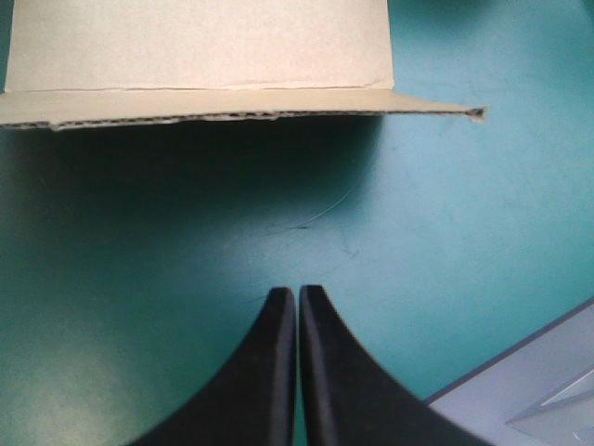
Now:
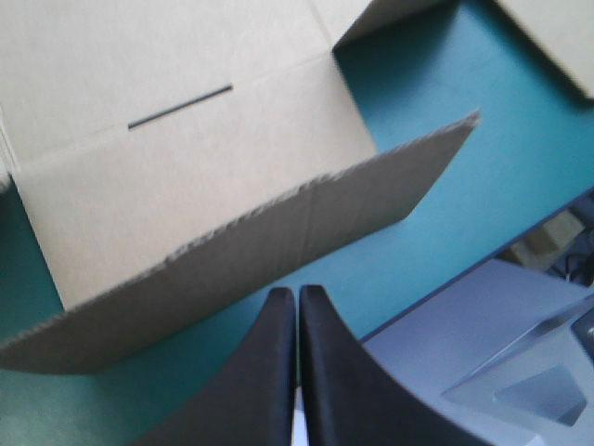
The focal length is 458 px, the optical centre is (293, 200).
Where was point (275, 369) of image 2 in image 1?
on the gripper
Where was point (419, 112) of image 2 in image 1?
[522, 108]
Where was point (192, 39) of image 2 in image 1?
[251, 18]
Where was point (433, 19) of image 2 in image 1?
out of view
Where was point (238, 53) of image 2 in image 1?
[303, 35]
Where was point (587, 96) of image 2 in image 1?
out of view
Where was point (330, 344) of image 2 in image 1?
on the gripper
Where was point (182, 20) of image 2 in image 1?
out of view
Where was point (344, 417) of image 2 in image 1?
on the gripper
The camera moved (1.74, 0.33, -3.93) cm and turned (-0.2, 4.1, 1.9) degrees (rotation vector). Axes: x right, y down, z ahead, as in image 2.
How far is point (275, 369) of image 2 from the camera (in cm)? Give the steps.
Match in image 1: it moves with the camera, so can't triangulate
Depth ≈ 7.8 cm
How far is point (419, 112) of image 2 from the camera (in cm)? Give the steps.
Match in image 1: (522, 108)
Lens distortion: small
Without the rotation = (522, 108) rotated by (0.2, -4.1, -1.9) degrees = (479, 103)
Parallax in x = 479 - 419 = 60 px
Pixels from centre = 479 - 293 = 186 px
Depth = (focal length × move right - pixels from centre × move ahead) / parallax = (458 × 1.74 - 186 × (-3.93)) / 60 = (796.92 - (-730.98)) / 60 = 1527.9 / 60 = 25.5 cm
